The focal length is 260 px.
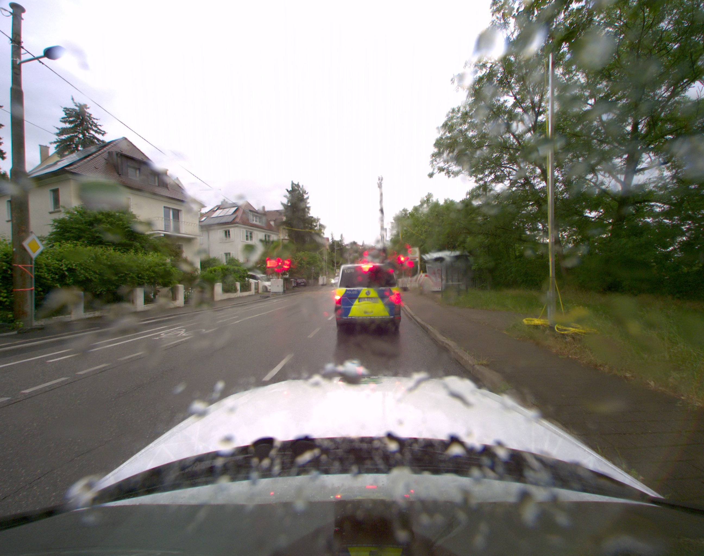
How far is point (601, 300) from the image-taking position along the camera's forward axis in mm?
9727

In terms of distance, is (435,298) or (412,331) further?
(435,298)

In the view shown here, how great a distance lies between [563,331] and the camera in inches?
171

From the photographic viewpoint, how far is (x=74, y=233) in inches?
520

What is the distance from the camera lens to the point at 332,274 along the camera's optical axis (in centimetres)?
6153

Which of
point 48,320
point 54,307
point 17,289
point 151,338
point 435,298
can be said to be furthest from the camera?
point 435,298

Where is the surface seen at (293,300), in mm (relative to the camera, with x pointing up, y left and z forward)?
(-1583, 4243, 17680)

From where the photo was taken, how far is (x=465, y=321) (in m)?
8.04

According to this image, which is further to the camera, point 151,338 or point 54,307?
point 54,307

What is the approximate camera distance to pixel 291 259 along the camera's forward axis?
28.4 metres

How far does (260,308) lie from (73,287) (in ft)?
21.6

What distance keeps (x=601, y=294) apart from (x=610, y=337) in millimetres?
9268

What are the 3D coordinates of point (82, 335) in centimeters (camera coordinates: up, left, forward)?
(-159, 755, 724)

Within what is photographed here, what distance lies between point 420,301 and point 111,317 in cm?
1373

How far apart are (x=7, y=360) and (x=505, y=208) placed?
49.8 feet

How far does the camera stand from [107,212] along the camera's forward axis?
14.0 m

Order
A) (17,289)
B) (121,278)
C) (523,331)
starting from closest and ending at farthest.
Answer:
(523,331), (17,289), (121,278)

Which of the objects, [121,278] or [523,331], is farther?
[121,278]

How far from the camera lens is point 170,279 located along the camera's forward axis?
45.0 ft

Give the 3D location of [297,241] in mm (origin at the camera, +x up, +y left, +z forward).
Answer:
(6616, 11435, 51034)

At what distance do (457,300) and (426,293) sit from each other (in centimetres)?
766

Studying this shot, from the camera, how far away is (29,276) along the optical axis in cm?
783

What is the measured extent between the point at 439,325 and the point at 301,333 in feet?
12.8
